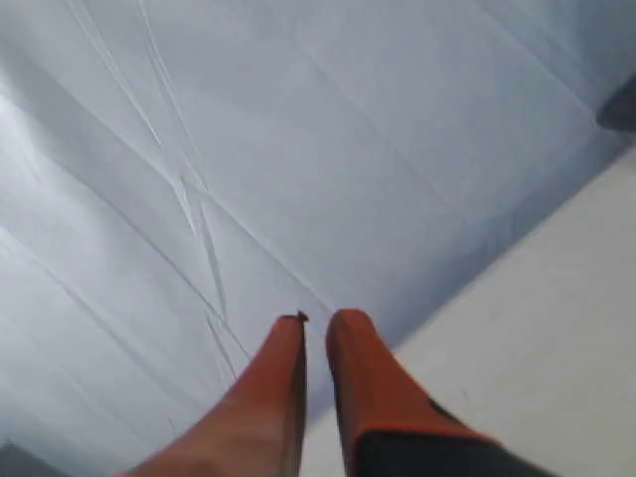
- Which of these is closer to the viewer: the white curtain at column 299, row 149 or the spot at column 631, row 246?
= spot at column 631, row 246
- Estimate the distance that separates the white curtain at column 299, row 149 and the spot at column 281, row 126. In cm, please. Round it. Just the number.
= 4
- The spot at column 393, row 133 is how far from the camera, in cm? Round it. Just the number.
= 71
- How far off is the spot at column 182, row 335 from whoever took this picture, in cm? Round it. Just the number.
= 85
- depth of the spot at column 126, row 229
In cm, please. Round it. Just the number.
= 80
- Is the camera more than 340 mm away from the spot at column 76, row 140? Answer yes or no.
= yes
